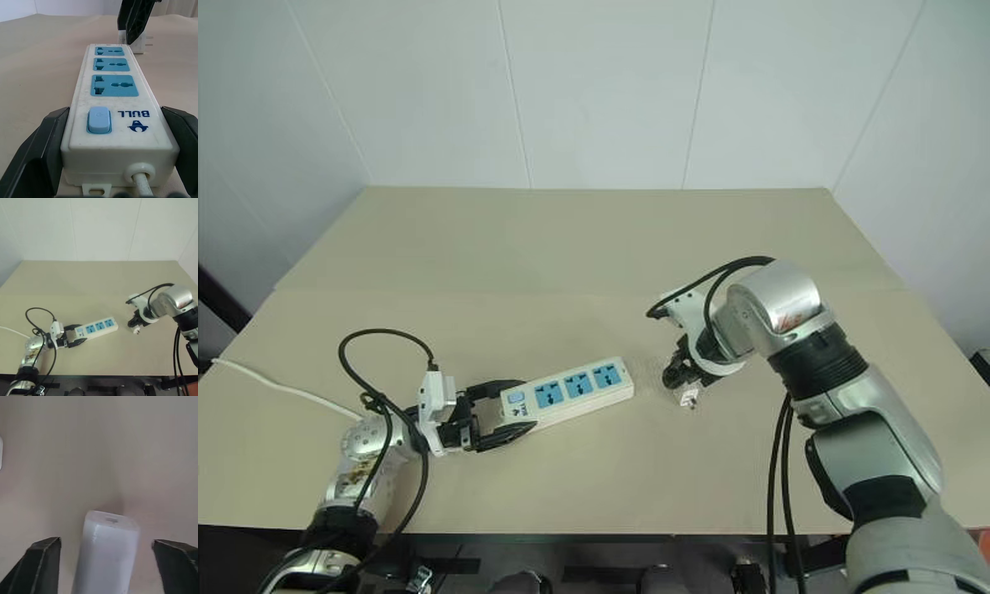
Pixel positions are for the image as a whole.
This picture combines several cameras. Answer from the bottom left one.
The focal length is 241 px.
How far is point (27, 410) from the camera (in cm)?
12.6
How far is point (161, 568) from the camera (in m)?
0.099
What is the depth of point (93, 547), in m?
0.101
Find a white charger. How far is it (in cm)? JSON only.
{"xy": [103, 571], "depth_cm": 10.3}
